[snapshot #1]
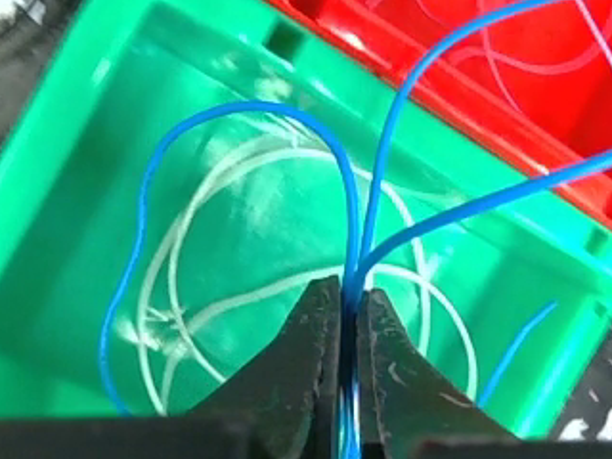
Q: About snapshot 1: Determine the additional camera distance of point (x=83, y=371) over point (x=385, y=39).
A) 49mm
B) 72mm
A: B)
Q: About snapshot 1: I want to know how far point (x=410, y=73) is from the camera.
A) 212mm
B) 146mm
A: B)
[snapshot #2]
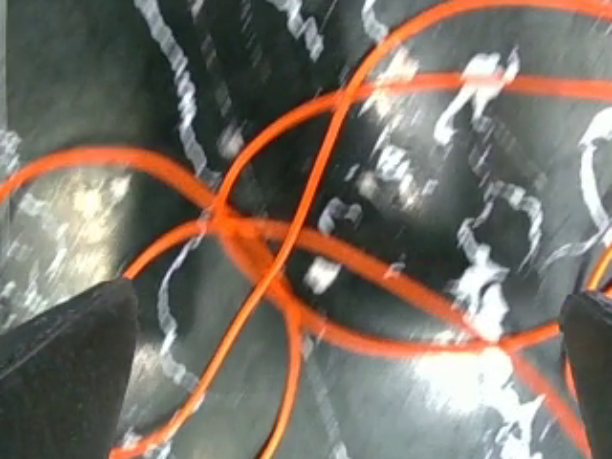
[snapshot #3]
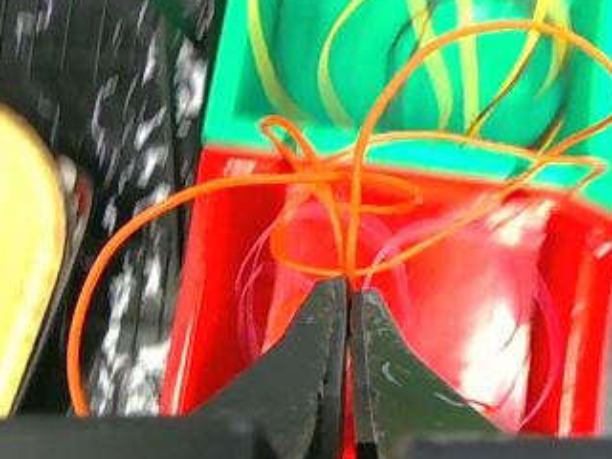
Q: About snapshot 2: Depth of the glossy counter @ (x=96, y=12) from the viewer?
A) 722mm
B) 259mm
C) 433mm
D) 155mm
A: D)
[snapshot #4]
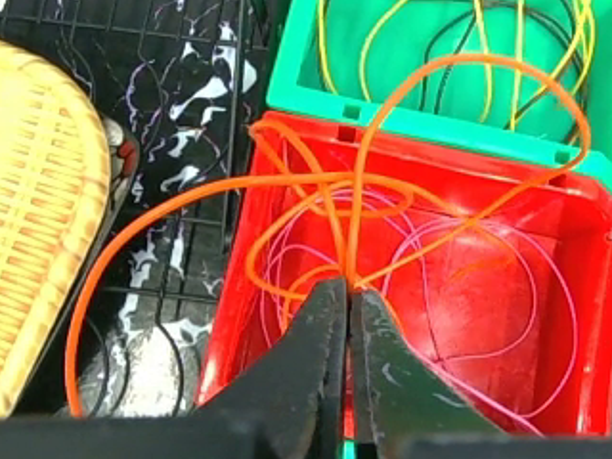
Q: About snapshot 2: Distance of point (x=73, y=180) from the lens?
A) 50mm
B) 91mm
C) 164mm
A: C)
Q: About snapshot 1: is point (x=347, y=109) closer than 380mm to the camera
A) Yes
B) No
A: A)
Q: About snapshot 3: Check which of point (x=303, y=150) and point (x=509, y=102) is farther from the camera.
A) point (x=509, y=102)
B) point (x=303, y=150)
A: A)
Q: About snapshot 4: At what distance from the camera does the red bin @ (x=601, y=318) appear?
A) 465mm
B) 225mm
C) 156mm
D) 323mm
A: D)
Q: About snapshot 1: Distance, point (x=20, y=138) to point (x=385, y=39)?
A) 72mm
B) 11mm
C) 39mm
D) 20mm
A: A)
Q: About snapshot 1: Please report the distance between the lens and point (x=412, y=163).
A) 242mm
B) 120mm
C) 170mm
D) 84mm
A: C)
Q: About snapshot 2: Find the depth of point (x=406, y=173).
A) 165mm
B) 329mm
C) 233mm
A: A)
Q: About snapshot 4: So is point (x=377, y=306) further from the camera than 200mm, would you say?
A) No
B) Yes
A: A)
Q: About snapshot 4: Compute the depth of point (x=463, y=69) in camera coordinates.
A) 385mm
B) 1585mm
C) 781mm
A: A)
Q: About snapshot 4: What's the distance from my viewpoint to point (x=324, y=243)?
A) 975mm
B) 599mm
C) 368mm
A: C)
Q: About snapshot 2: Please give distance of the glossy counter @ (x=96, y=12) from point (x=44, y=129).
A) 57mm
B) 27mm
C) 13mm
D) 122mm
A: B)
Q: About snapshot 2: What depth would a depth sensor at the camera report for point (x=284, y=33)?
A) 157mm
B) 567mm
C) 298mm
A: A)
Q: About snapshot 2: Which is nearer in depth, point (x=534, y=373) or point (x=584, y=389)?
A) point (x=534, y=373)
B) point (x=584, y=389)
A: B)
